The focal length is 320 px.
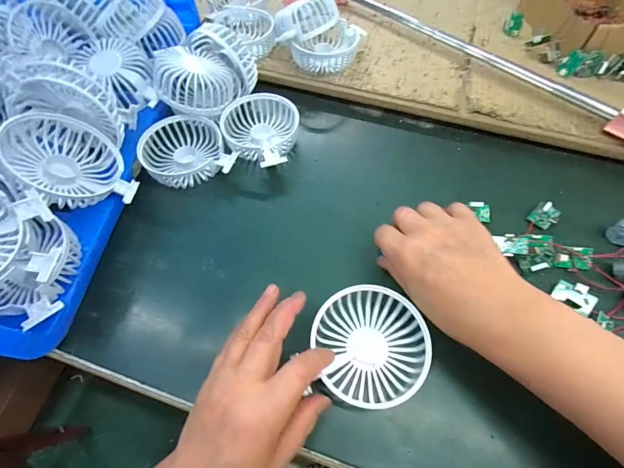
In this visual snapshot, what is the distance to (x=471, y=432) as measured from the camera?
0.242 metres

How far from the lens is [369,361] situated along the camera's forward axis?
0.263 m

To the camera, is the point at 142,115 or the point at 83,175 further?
the point at 142,115

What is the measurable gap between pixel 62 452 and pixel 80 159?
87.5cm

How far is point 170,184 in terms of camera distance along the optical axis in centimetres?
34.5

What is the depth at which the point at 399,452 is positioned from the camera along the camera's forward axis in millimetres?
237

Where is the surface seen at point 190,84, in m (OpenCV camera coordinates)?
(-0.134, -0.164, 0.347)

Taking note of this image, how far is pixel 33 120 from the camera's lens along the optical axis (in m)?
0.288

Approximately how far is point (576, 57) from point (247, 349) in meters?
0.514

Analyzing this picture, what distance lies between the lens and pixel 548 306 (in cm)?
20.4

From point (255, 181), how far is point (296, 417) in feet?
0.816

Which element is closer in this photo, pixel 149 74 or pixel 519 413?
pixel 519 413

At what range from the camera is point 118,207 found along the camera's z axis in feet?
1.060

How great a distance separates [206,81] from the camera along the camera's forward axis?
0.358 meters

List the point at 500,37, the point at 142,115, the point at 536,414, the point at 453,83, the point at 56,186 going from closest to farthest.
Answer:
the point at 536,414 < the point at 56,186 < the point at 142,115 < the point at 453,83 < the point at 500,37

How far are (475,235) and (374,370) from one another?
0.439ft

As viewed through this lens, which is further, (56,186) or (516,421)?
(56,186)

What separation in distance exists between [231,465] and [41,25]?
50.4cm

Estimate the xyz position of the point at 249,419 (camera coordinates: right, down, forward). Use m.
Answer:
(-0.038, 0.113, 0.192)

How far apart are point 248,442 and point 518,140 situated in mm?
427

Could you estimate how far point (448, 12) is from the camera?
1.590 feet

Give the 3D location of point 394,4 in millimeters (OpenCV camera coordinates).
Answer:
(130, -362, 499)

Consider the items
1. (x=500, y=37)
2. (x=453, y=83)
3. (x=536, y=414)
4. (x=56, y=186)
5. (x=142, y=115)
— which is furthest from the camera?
(x=500, y=37)
